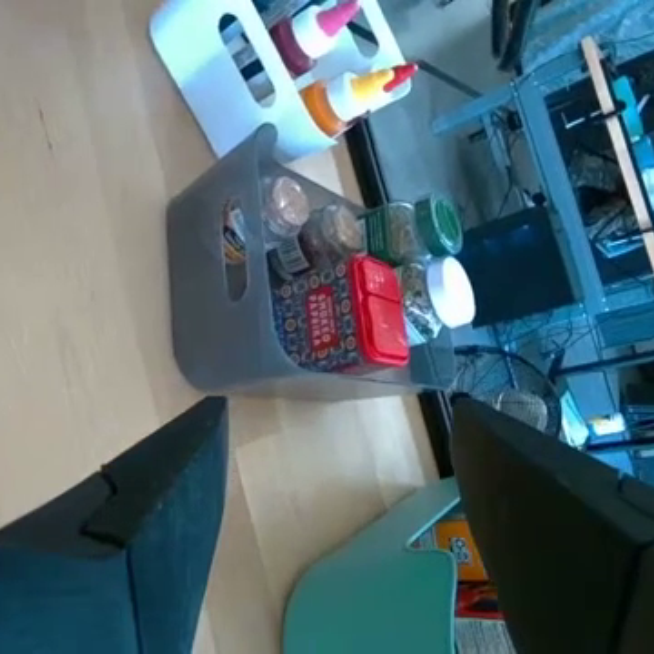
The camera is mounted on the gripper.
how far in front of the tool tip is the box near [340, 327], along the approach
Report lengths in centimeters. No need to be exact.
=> 23 centimeters
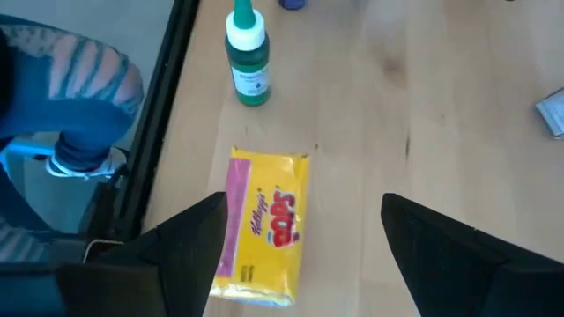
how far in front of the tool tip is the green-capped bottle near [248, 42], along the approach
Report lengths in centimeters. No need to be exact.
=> 12 centimeters
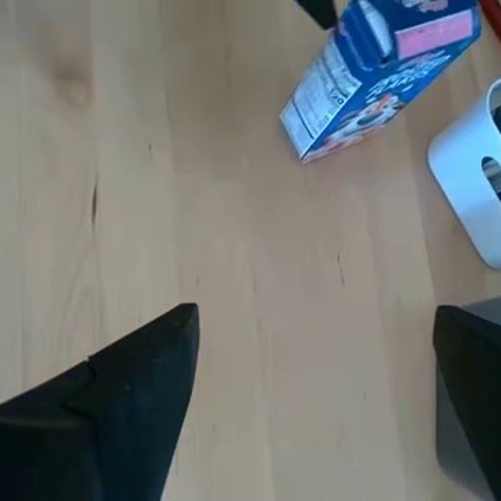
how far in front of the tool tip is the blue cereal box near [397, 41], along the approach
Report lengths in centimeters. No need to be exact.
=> 15 centimeters
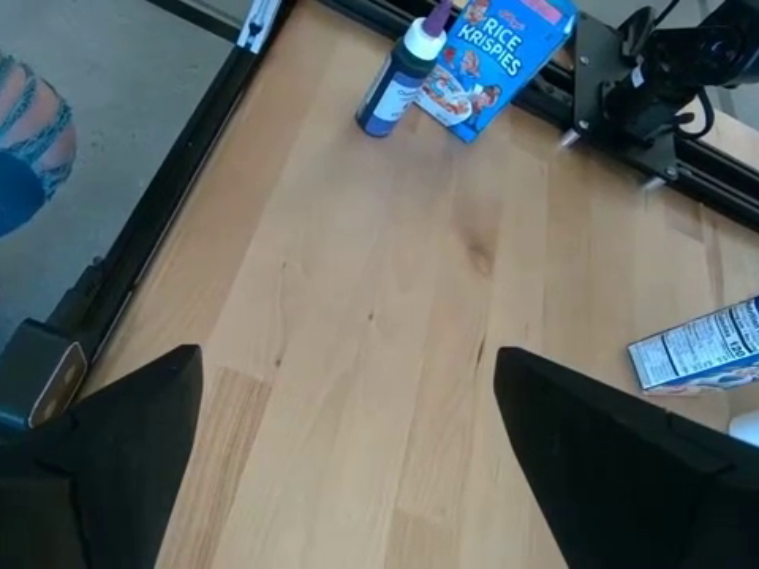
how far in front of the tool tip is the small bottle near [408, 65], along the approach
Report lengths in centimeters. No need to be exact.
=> 31 centimeters
